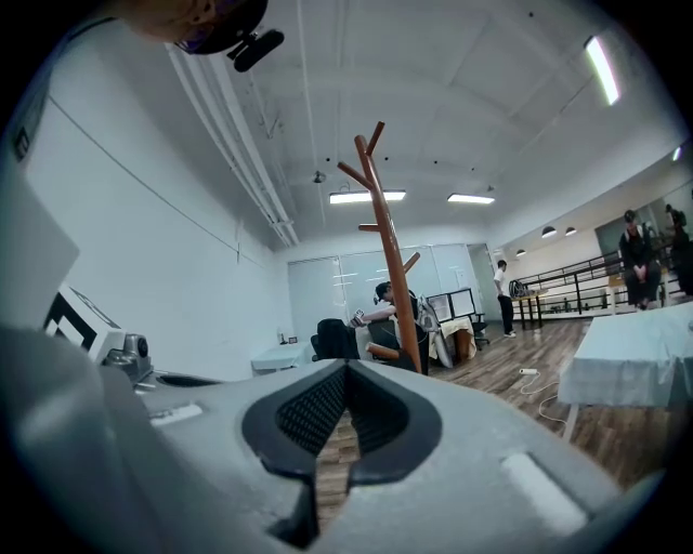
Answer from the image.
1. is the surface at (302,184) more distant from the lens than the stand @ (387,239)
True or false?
True.
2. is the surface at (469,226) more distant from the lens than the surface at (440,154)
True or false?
True.
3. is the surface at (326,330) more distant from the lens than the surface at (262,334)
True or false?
False.
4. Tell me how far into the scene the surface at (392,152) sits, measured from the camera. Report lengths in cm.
It's roughly 240 centimeters from the lens.
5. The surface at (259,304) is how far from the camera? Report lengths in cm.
Looks like 224 centimeters.
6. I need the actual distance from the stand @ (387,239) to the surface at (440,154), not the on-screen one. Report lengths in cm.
The distance is about 350 centimeters.
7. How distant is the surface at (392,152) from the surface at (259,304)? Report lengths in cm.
The distance is about 334 centimeters.
